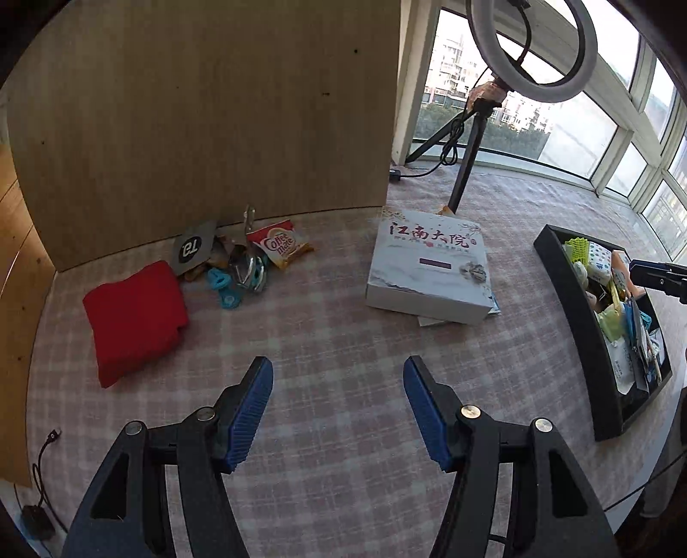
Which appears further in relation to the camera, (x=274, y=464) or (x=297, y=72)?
(x=297, y=72)

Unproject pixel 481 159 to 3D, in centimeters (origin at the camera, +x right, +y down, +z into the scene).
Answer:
(30.2, -28.2, 45.3)

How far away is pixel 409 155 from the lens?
0.405 meters

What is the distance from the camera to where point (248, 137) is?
232 millimetres

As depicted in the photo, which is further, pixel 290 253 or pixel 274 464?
pixel 290 253

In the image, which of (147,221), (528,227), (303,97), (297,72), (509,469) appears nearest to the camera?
(509,469)

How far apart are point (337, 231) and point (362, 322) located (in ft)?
0.391

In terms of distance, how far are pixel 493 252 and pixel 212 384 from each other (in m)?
0.368

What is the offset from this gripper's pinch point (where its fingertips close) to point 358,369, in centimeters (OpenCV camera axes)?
(1.6, 3.3, 9.0)

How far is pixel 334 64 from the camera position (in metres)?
0.195

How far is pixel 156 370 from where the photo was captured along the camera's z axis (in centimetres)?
20.0

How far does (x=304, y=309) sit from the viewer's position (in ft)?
0.817

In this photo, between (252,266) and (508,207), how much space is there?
1.408 feet

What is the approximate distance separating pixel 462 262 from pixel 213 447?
0.248 m

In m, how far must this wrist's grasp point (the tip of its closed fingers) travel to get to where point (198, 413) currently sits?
0.076

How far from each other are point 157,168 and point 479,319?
0.374 m

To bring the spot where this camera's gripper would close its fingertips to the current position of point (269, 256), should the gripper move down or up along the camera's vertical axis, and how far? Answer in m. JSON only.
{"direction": "up", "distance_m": 0.070}

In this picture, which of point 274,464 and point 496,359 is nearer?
point 274,464

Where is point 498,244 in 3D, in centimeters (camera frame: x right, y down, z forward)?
(22.7, -6.7, 32.5)

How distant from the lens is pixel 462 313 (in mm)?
227

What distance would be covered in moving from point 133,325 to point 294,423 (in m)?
0.166

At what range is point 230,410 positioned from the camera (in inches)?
2.98

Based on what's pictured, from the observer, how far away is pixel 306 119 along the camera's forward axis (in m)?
0.236

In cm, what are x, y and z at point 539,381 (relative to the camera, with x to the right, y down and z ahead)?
(22.0, 10.0, 21.7)

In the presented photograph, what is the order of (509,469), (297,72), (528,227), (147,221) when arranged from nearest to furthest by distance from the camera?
(509,469), (297,72), (147,221), (528,227)

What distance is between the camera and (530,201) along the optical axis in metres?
0.412

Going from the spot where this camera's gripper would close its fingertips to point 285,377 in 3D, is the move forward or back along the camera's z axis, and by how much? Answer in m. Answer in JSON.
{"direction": "forward", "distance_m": 0.082}
